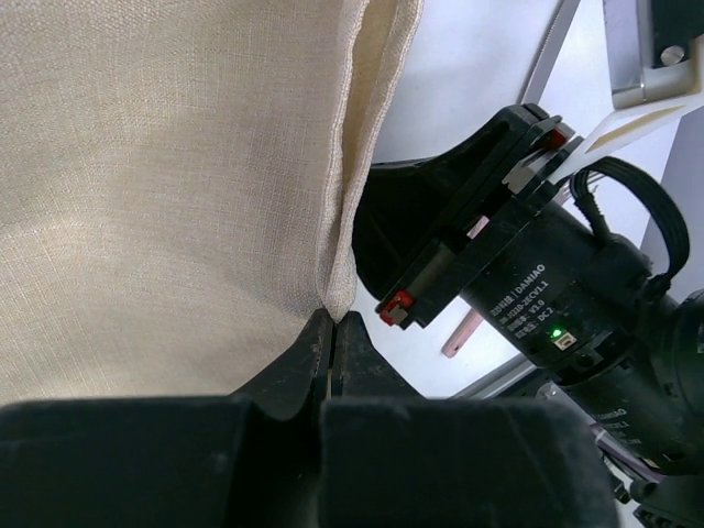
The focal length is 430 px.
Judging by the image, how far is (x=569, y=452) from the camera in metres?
0.031

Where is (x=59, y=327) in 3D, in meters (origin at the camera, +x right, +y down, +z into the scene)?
(-0.124, 0.024, 0.179)

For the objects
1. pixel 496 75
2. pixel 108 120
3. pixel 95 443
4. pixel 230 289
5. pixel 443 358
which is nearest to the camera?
pixel 95 443

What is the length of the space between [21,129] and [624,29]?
0.197m

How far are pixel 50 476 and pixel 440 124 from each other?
0.269m

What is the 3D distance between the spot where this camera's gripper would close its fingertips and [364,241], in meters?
0.061

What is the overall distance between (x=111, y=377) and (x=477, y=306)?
17.2 centimetres

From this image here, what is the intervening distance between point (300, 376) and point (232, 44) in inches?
5.27

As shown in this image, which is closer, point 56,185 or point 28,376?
point 56,185

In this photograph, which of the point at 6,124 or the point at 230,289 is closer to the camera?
the point at 6,124

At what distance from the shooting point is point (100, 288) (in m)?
0.175

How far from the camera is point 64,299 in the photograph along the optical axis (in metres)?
0.173

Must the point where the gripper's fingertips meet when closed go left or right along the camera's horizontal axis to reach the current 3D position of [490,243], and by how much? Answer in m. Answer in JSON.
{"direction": "right", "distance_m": 0.054}

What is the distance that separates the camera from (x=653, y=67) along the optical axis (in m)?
0.130

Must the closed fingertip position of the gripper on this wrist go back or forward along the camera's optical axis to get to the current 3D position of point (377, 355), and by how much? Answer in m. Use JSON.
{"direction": "back", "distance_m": 0.051}

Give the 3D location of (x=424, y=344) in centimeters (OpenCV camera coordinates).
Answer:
(5.8, 6.3, 36.3)

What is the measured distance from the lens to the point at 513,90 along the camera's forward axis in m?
0.285

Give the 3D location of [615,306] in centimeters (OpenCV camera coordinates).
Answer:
(9.4, 1.3, 15.4)

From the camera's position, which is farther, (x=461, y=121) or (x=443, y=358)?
(x=443, y=358)

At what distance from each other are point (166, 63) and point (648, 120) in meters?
0.161

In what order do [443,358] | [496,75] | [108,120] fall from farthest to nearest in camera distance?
[443,358] → [496,75] → [108,120]

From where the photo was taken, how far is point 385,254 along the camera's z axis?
19.7 centimetres

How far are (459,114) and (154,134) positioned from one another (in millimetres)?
185

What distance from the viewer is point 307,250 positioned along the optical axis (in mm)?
159

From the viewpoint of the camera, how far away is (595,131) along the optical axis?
13.7cm

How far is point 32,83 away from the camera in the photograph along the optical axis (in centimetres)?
13.5

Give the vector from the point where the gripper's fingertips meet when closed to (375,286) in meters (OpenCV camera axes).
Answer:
(0.015, -0.009, 0.049)
